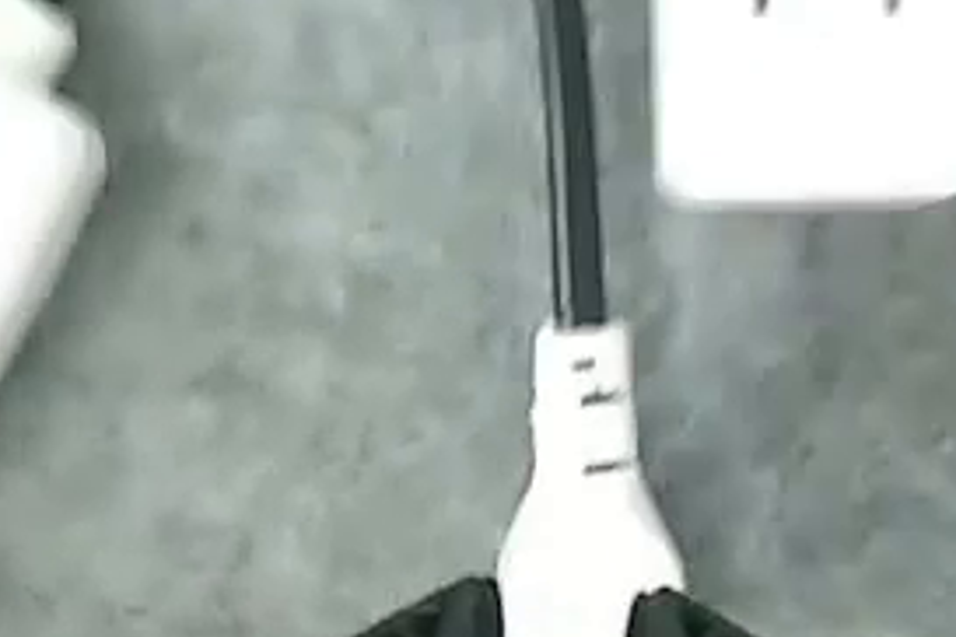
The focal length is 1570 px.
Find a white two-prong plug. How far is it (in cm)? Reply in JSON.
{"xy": [590, 547], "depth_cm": 15.4}
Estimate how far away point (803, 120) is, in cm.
14.4
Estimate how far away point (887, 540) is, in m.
0.17
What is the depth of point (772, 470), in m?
0.17
